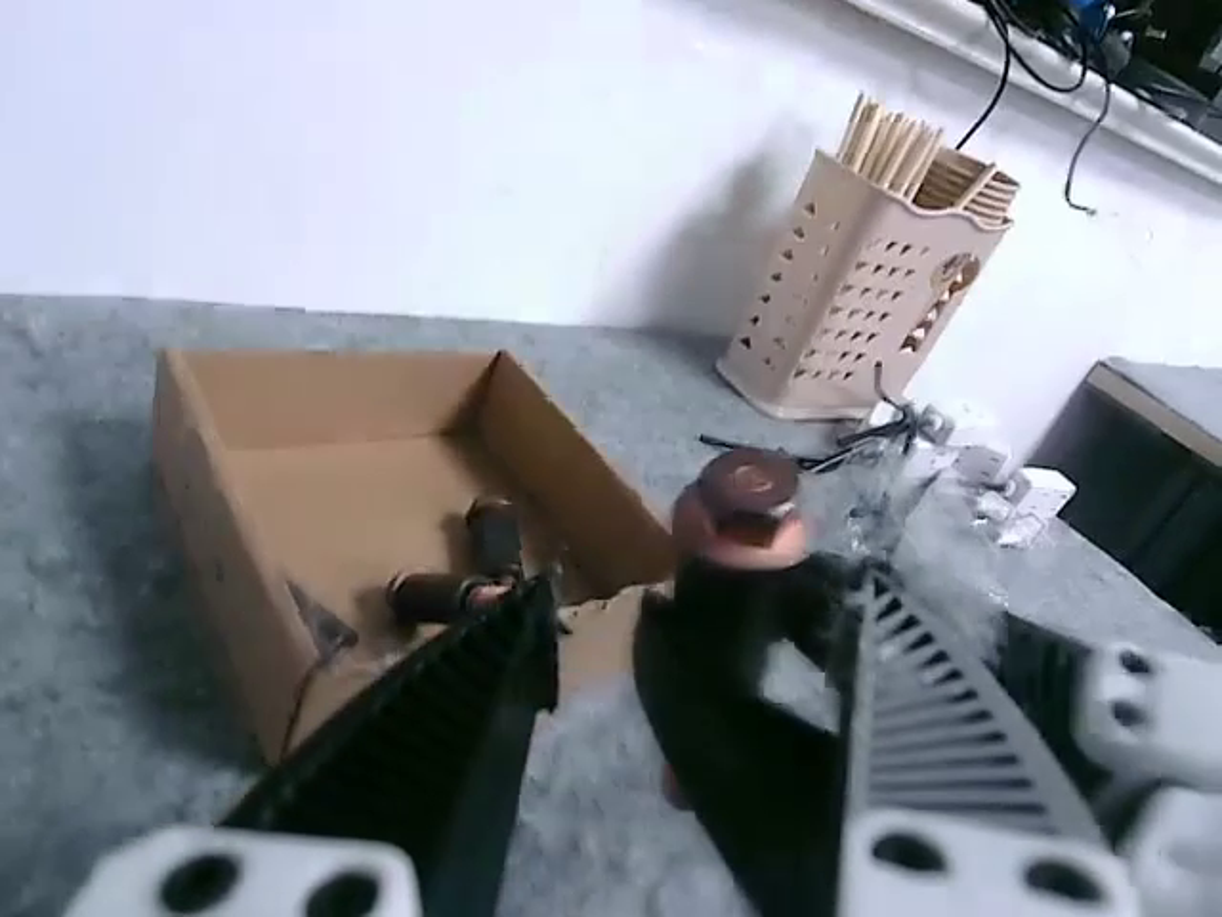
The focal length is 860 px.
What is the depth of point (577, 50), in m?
0.49
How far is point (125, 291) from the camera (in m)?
0.44
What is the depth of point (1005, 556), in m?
0.55
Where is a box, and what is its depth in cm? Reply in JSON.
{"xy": [230, 478], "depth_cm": 28.0}
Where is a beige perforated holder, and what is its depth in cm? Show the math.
Position in the image: (863, 289)
Edge pixels: (805, 417), (907, 203)
Size in the image = sqrt((907 - 805)^2 + (417 - 203)^2) = 237 px
Physical size ≈ 15.3 cm
Depth = focal length * physical size / size in the image = 860 * 15.3 / 237 = 55.5 cm
